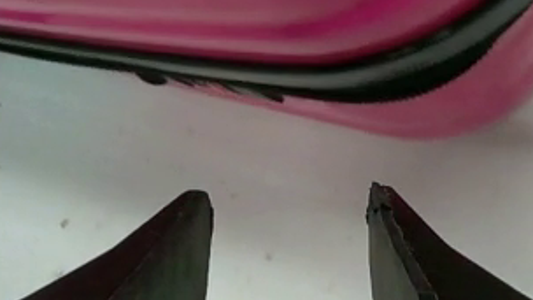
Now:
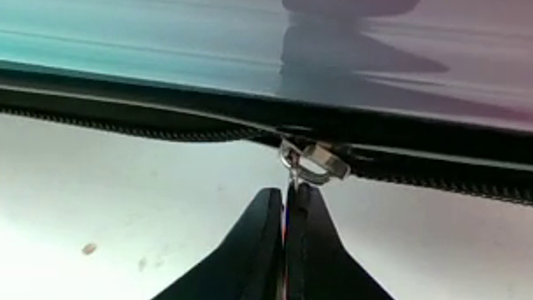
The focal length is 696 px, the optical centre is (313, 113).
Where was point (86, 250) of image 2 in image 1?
[63, 223]
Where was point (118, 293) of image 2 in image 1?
[82, 250]
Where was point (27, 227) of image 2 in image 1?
[25, 215]
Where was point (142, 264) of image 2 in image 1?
[98, 225]
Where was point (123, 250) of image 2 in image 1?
[86, 218]
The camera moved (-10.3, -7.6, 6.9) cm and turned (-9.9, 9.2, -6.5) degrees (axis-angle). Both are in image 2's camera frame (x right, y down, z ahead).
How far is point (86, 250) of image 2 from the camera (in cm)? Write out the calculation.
Match in image 1: (63, 223)
Lens distortion: small
With the camera's turn undone = (63, 223) rotated by (9.9, -9.2, 6.5) degrees = (-74, 68)
Shift in y = 68 - 250 = -182 px
Pixels from centre = 68 - 113 = -45 px
Depth = (focal length * move down - pixels from centre * move ahead) / shift = (696 * (-7.6) - (-45) * 6.9) / (-182) = (-5289.6 - (-310.5)) / (-182) = -4979.1 / (-182) = 27.4 cm
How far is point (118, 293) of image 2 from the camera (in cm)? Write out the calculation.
Match in image 1: (82, 250)
Lens distortion: small
With the camera's turn undone = (82, 250) rotated by (9.9, -9.2, 6.5) degrees = (-53, 98)
Shift in y = 98 - 293 = -195 px
Pixels from centre = 98 - 113 = -15 px
Depth = (focal length * move down - pixels from centre * move ahead) / shift = (696 * (-7.6) - (-15) * 6.9) / (-195) = (-5289.6 - (-103.5)) / (-195) = -5186.1 / (-195) = 26.6 cm
